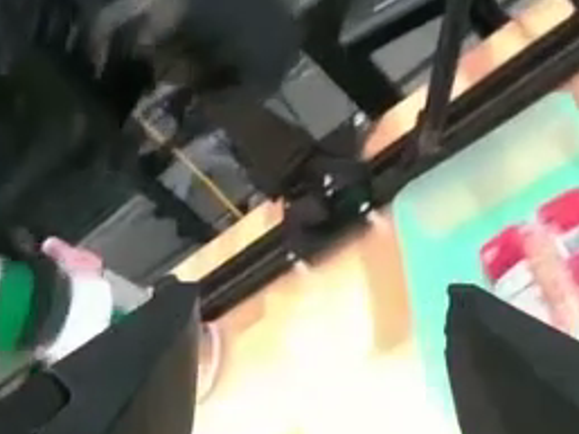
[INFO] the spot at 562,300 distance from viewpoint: 22 inches
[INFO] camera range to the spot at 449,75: 30 inches
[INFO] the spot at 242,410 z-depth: 31 inches
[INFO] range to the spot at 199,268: 40 inches
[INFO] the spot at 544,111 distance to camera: 26 inches
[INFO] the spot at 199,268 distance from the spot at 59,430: 38 inches
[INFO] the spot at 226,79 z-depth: 7 inches
